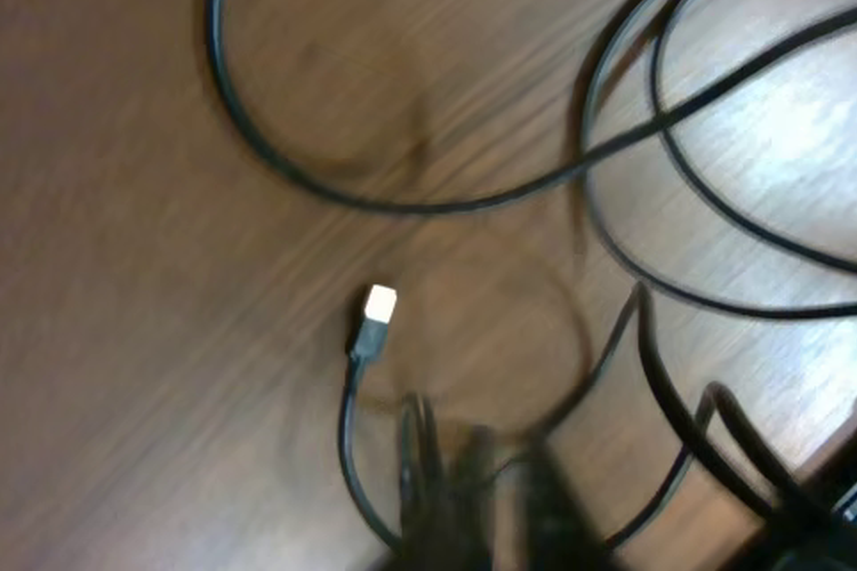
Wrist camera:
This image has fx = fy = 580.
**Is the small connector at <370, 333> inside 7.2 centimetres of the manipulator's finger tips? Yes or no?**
No.

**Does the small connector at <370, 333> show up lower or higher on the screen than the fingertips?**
Higher.

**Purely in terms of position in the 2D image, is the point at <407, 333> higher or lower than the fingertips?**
Higher.

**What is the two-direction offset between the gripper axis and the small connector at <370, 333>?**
Left: 6.5 centimetres; down: 7.4 centimetres.

